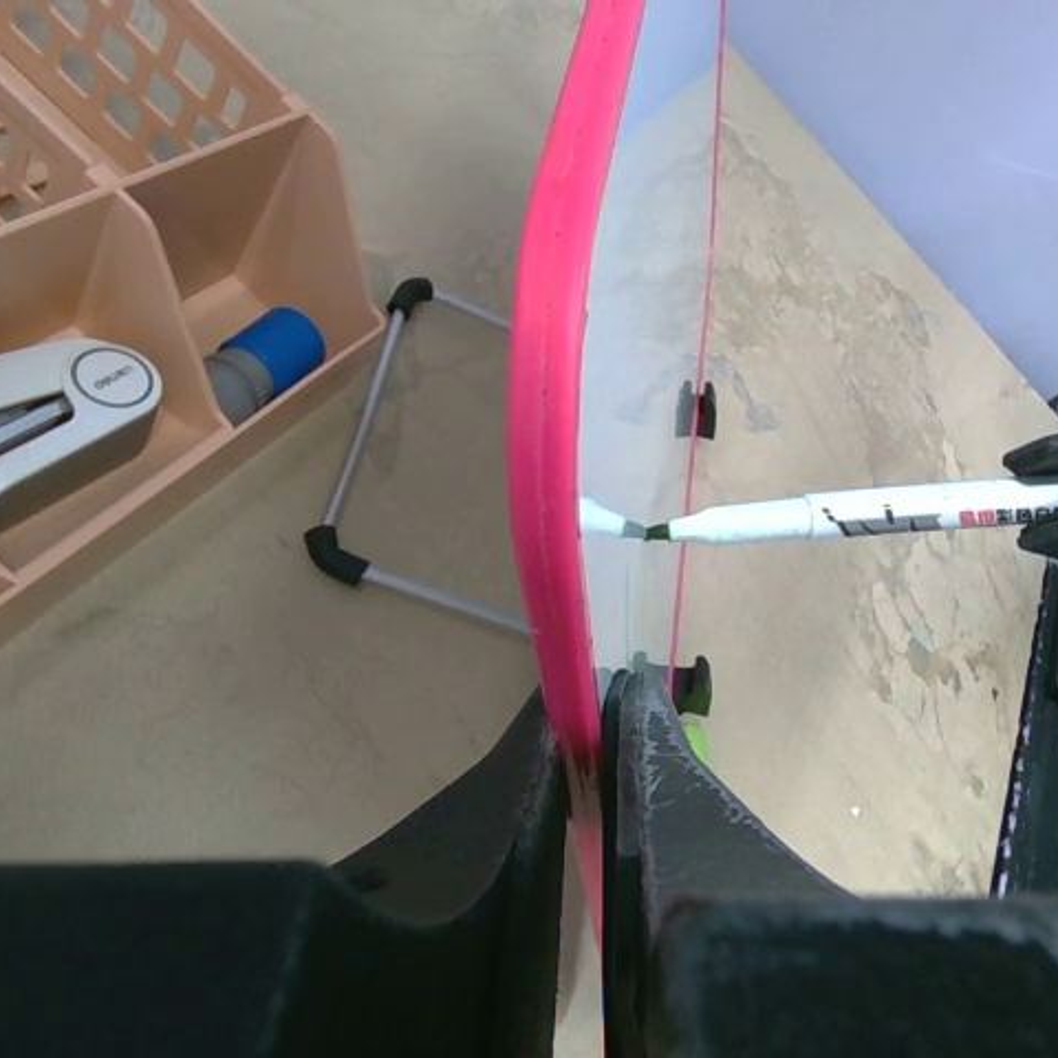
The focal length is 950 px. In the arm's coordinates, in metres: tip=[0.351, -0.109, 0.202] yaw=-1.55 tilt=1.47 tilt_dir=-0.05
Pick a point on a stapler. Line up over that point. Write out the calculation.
Stapler: pixel (36, 413)
Where the gripper would land: (260, 931)
Gap right in the image ≈ -0.102 m
Gap up in the image ≈ 0.109 m
Image right, in the arm's axes = (cos(yaw), sin(yaw)) = (cos(-1.55), sin(-1.55)) = (0.021, -1.000)
Image up, in the arm's axes = (-sin(yaw), cos(yaw)) = (1.000, 0.021)
Move = gap right * image right + gap up * image up = -0.102 * (0.021, -1.000) + 0.109 * (1.000, 0.021) = (0.107, 0.104) m
Goal = tip + move = (0.351, -0.109) + (0.107, 0.104) = (0.458, -0.005) m
Length of the move = sqrt(0.107^2 + 0.104^2) = 0.149 m
Lined up to begin with (within 0.02 m)? 0.149 >= 0.02, so no
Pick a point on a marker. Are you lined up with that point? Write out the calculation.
Marker: pixel (957, 505)
Where the gripper would land: (260, 931)
Gap right in the image ≈ 0.072 m
Gap up in the image ≈ 0.056 m
Image right, in the arm's axes = (cos(yaw), sin(yaw)) = (cos(-1.55), sin(-1.55)) = (0.021, -1.000)
Image up, in the arm's axes = (-sin(yaw), cos(yaw)) = (1.000, 0.021)
Move = gap right * image right + gap up * image up = 0.072 * (0.021, -1.000) + 0.056 * (1.000, 0.021) = (0.058, -0.071) m
Goal = tip + move = (0.351, -0.109) + (0.058, -0.071) = (0.409, -0.180) m
Length of the move = sqrt(0.058^2 + (-0.071)^2) = 0.092 m
Lined up (within 0.02 m)? 0.092 >= 0.02, so no
